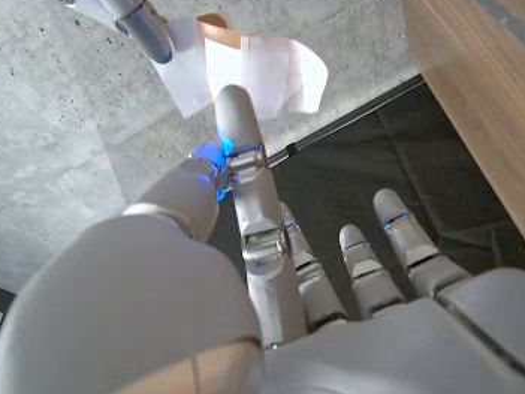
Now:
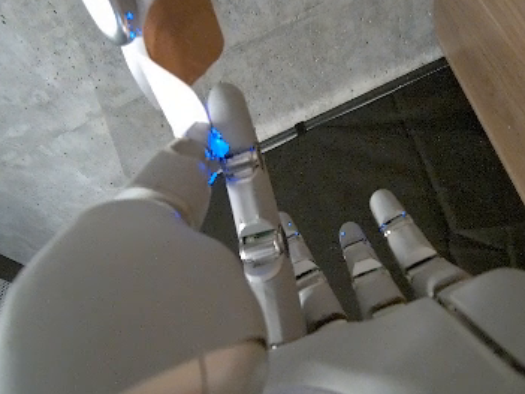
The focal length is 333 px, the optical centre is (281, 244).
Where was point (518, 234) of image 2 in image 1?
[499, 231]
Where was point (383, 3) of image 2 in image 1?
[359, 30]
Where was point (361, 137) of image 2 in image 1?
[348, 153]
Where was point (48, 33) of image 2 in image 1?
[53, 80]
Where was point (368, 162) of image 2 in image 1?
[356, 176]
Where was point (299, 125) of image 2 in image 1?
[290, 146]
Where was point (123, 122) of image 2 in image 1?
[124, 156]
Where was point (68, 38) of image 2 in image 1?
[71, 83]
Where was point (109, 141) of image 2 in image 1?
[112, 175]
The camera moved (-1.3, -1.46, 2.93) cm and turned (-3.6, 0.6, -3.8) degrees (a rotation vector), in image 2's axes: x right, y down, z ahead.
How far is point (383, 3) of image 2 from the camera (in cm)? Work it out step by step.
Match in image 1: (359, 30)
Lens distortion: small, but non-square pixels can throw off triangulation
Depth by eye: about 64.4 cm
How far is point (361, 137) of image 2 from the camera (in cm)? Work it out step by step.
Match in image 1: (348, 153)
Lens distortion: small, but non-square pixels can throw off triangulation
Depth by eye: about 71.8 cm
